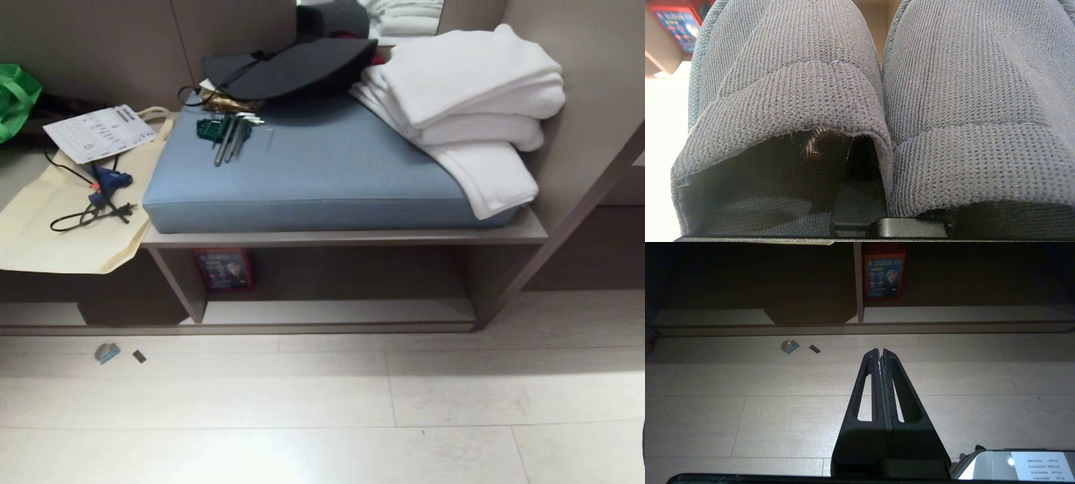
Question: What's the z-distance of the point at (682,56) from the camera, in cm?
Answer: 78.2

